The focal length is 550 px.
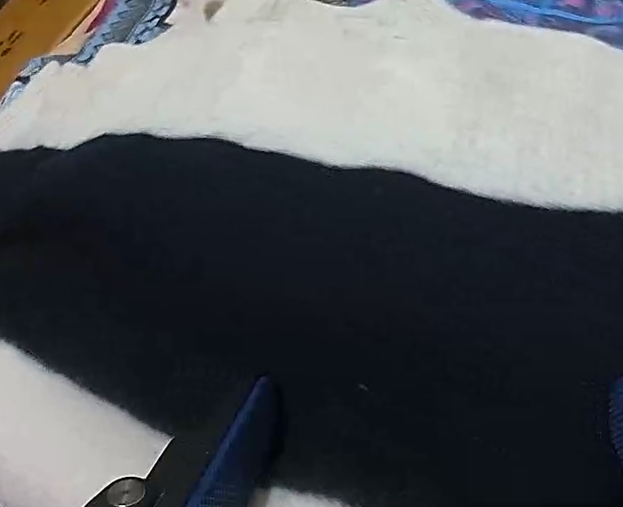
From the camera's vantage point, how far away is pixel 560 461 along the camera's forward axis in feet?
0.317

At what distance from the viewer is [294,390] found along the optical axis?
0.125 meters

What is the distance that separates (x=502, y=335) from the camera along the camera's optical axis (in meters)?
0.119

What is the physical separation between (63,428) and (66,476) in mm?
14

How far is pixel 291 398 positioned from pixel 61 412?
69 mm

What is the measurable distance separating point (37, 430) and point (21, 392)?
0.016m

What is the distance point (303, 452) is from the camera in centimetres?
11.3

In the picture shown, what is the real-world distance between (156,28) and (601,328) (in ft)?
1.619

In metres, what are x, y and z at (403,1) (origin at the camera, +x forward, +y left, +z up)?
(0.210, -0.034, 0.105)

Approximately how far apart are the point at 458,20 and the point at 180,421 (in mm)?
166

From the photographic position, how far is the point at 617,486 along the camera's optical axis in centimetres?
8.9

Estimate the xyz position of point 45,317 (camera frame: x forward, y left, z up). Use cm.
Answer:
(16.2, 8.7, -2.0)

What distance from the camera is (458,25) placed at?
187 millimetres

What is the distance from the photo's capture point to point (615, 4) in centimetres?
21.5

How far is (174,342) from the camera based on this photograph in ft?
0.467

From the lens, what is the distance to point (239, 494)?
0.096 metres

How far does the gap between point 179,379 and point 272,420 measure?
3.2 centimetres

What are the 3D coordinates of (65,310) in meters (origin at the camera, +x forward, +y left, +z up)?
(0.161, 0.079, -0.018)
